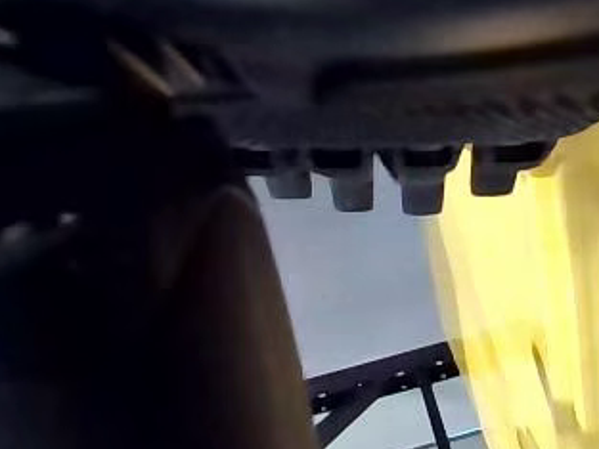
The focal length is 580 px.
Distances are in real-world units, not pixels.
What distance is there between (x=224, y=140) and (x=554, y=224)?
0.492 ft

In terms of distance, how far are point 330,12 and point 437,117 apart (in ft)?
0.068

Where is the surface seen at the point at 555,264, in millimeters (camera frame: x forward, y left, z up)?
(200, -91, -14)

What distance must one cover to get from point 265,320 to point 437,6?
3.7 cm

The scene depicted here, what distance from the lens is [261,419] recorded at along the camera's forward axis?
0.063 m

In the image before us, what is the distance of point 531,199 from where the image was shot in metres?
0.205

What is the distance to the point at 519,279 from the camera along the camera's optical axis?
9.72 inches

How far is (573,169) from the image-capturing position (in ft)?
0.565

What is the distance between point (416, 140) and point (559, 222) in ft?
0.423

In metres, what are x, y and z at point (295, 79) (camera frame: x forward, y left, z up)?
(0.062, 0.000, 0.015)

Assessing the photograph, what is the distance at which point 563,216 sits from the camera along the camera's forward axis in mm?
181

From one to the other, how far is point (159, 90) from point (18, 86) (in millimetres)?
13

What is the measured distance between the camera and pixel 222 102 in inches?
2.58

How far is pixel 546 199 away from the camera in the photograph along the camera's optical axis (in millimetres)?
185

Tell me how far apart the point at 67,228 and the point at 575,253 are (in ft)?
0.580

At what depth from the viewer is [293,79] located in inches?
2.45

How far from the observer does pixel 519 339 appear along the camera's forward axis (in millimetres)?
267

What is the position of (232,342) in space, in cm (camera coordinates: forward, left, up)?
(6.0, 0.7, -1.2)
